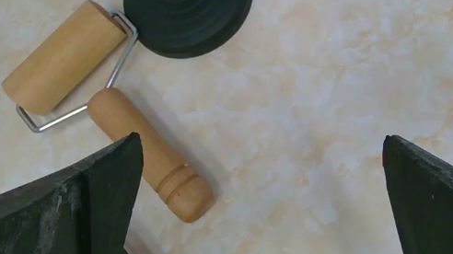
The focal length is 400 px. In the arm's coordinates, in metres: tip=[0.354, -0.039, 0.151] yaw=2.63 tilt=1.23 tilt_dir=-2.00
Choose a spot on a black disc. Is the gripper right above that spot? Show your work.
Black disc: at (187, 21)
Where the gripper would land: (307, 185)
Error right in the picture ≈ -0.087 m
Error up in the picture ≈ 0.125 m
Picture right, in the arm's axes = (cos(yaw), sin(yaw)) = (cos(2.63), sin(2.63)) = (-0.872, 0.490)
Picture up, in the arm's axes = (-sin(yaw), cos(yaw)) = (-0.490, -0.872)
Move = error right × picture right + error up × picture up = -0.087 × (-0.872, 0.490) + 0.125 × (-0.490, -0.872) = (0.015, -0.152) m
New position = tip + move = (0.354, -0.039) + (0.015, -0.152) = (0.369, -0.191) m
Distance to move = √(0.015² + (-0.152)²) = 0.153 m
Lined up (within 0.02 m)? 0.153 ≥ 0.02, so no
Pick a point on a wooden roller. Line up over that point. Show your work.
Wooden roller: at (181, 187)
Where the gripper would land: (307, 185)
Error right in the picture ≈ -0.079 m
Error up in the picture ≈ -0.003 m
Picture right, in the arm's axes = (cos(yaw), sin(yaw)) = (cos(2.63), sin(2.63)) = (-0.872, 0.490)
Picture up, in the arm's axes = (-sin(yaw), cos(yaw)) = (-0.490, -0.872)
Move = error right × picture right + error up × picture up = -0.079 × (-0.872, 0.490) + (-0.003) × (-0.490, -0.872) = (0.070, -0.036) m
New position = tip + move = (0.354, -0.039) + (0.070, -0.036) = (0.424, -0.075) m
Distance to move = √(0.070² + (-0.036)²) = 0.079 m
Lined up before moving (within 0.02 m)? 0.079 ≥ 0.02, so no
